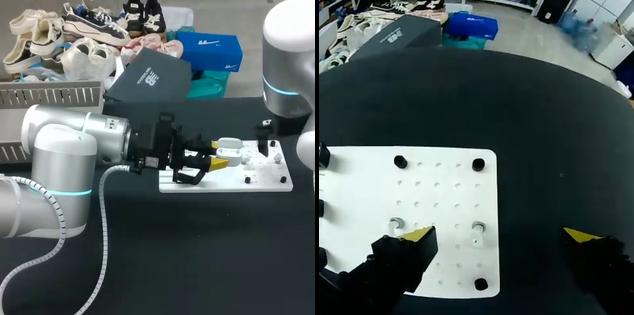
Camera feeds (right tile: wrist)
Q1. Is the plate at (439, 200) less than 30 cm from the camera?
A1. Yes

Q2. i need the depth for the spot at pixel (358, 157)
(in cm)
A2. 16.0 cm

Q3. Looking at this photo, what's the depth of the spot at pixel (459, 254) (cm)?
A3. 14.1 cm

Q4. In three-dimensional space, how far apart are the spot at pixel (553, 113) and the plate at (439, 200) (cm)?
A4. 19.1 cm

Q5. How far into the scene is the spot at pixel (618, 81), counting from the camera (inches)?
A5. 51.5 in

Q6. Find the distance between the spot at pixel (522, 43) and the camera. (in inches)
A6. 58.7 in

